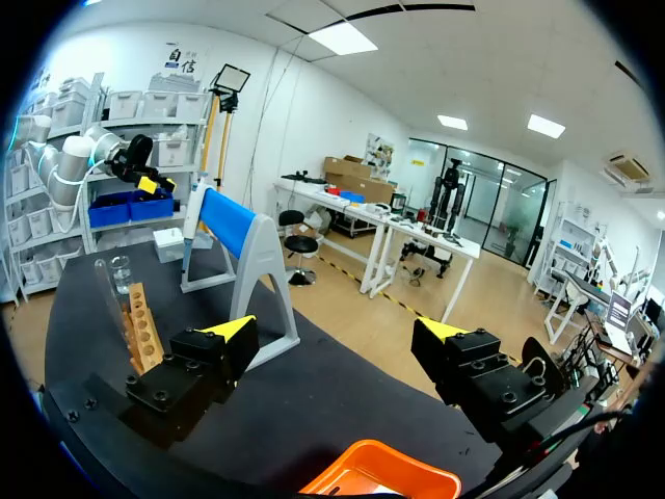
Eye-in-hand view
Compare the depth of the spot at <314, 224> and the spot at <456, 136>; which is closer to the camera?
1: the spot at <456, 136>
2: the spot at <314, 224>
2
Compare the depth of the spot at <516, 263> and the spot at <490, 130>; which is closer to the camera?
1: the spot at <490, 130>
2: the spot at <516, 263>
1
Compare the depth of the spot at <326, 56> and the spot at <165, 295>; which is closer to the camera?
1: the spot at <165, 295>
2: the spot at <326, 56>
1
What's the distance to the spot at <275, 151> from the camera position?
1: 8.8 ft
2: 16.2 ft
1
